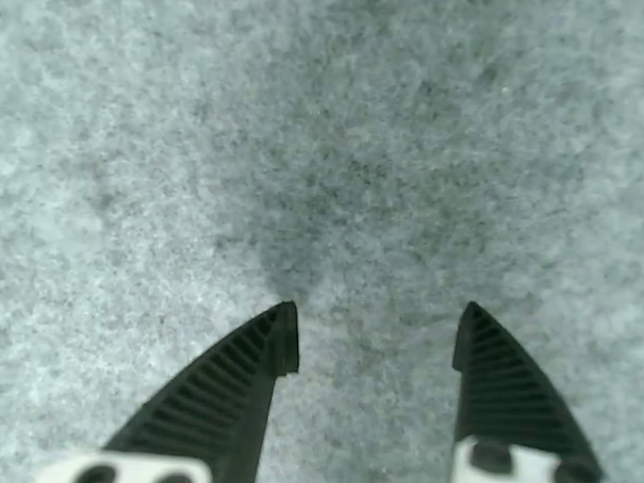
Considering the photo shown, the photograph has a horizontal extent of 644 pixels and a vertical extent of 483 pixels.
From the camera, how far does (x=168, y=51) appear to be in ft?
0.364

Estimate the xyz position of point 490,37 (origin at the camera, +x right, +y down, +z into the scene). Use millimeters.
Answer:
(40, -48, 110)

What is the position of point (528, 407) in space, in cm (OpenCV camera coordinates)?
(3.8, 3.1, 8.6)

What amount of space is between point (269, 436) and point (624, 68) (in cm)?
14.0

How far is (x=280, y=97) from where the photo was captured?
0.374 feet

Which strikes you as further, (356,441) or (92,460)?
(356,441)

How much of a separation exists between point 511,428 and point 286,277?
0.222 feet

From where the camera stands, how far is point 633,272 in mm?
128

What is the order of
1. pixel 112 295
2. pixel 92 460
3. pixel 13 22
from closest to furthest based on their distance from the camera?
pixel 92 460 < pixel 13 22 < pixel 112 295

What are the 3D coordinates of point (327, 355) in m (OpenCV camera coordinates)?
(0.002, 0.033, 0.136)

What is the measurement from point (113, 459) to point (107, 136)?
0.078 metres

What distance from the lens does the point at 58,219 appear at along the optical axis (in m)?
0.123

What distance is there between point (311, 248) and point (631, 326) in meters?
0.095

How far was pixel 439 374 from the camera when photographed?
0.453ft

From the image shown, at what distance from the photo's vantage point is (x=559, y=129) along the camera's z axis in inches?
4.59

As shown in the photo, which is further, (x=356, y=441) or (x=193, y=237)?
(x=356, y=441)

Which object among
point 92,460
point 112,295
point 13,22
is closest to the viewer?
point 92,460

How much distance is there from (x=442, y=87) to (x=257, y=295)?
7.3cm

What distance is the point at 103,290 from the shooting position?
130 mm

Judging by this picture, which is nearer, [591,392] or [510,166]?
[510,166]

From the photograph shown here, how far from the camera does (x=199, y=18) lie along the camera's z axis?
109 mm

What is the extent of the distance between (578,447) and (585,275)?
0.215 feet

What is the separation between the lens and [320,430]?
0.144m
